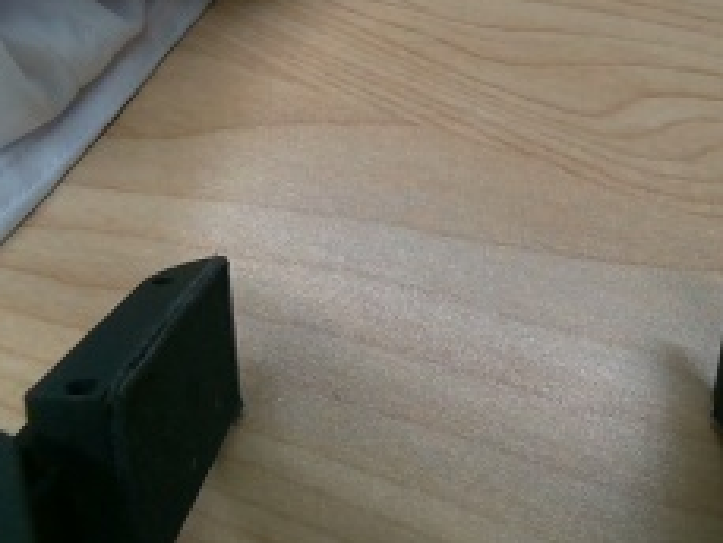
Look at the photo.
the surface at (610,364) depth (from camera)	10.4 centimeters
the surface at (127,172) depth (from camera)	12.7 centimeters
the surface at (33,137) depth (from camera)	12.3 centimeters
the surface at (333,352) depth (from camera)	10.8 centimeters
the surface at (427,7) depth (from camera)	14.4 centimeters
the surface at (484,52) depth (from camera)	13.7 centimeters
